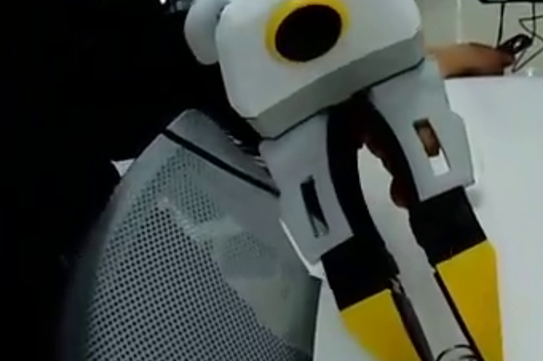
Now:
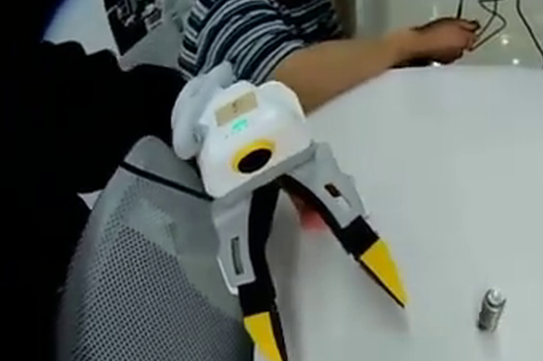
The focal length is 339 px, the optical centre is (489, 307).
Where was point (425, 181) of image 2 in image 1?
[505, 180]
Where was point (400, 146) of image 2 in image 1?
[470, 147]
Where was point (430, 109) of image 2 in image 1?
[495, 114]
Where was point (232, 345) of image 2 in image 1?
[283, 358]
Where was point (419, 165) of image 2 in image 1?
[495, 165]
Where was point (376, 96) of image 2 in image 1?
hidden
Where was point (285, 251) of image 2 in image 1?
hidden
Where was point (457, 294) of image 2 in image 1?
out of view
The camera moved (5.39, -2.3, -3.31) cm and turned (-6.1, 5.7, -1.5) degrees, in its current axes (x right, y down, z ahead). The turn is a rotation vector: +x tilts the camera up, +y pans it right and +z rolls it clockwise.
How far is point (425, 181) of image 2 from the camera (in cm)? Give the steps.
Match in image 1: (505, 180)
Lens distortion: too large to triangulate
Depth ≈ 32.3 cm
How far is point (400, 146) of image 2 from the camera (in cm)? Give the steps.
Match in image 1: (470, 147)
Lens distortion: too large to triangulate
Depth ≈ 33.9 cm
